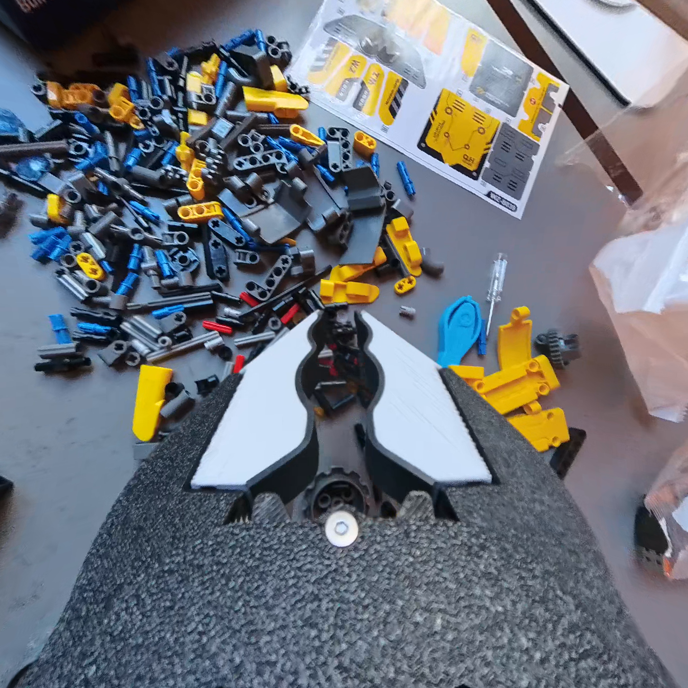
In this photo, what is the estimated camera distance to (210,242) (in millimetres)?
167

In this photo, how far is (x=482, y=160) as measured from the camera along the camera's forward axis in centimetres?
21.3

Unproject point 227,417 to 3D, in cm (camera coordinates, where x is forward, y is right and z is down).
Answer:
(7.9, -3.2, 2.0)

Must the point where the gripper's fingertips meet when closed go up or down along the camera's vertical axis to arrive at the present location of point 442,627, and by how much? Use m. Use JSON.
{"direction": "down", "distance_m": 0.054}

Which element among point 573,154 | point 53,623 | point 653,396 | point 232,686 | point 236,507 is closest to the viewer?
point 232,686

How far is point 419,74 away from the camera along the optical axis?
21.0cm

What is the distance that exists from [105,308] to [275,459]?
0.514 ft

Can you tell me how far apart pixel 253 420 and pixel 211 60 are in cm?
22.7

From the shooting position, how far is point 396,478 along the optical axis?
0.231 feet

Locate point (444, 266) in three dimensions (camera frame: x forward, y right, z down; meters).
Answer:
(0.192, 0.067, -0.051)

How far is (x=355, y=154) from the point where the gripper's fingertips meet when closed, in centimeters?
12.2

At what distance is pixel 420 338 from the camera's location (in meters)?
0.193

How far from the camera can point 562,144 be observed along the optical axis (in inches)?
8.98

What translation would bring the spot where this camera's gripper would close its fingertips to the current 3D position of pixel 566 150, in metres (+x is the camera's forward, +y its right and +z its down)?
(0.076, 0.177, -0.139)

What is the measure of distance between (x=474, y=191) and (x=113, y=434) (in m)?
0.278

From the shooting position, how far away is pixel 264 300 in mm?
170

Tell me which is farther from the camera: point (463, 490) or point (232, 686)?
point (463, 490)

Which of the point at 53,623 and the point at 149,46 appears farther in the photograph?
the point at 149,46

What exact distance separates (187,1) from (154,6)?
2.0 centimetres

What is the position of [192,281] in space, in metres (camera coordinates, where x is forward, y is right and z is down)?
(0.166, -0.087, -0.036)

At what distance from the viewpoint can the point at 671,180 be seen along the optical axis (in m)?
0.152

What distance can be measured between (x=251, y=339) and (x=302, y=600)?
0.461 feet

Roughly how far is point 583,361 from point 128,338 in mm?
302

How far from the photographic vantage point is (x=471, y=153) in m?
0.212

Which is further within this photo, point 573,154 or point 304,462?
point 573,154

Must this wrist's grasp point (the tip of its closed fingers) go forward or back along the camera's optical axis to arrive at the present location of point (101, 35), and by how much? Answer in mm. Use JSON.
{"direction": "forward", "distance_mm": 20}

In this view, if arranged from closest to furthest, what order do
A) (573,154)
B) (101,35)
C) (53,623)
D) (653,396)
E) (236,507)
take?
(236,507) → (53,623) → (101,35) → (653,396) → (573,154)
